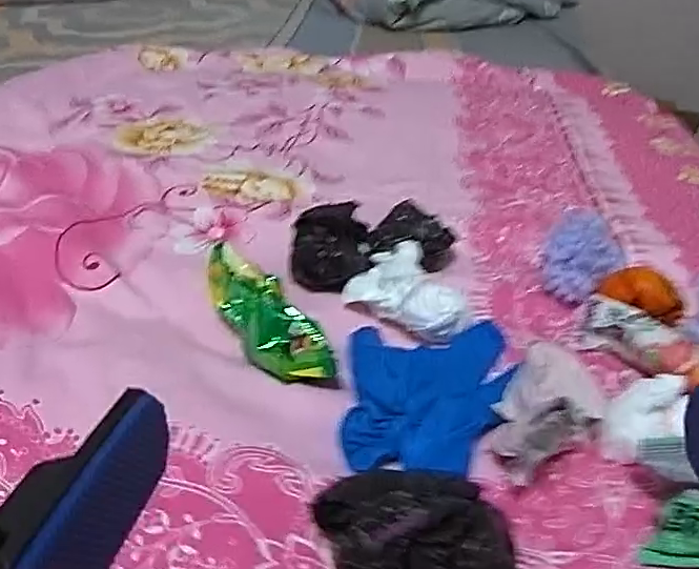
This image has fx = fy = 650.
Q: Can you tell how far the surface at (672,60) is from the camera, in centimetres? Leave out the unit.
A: 165.2
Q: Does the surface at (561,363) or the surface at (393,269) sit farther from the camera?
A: surface at (393,269)
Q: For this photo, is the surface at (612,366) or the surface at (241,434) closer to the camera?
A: surface at (241,434)
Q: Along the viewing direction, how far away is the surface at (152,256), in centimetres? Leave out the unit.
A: 45.9
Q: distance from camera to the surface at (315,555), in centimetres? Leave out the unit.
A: 25.7
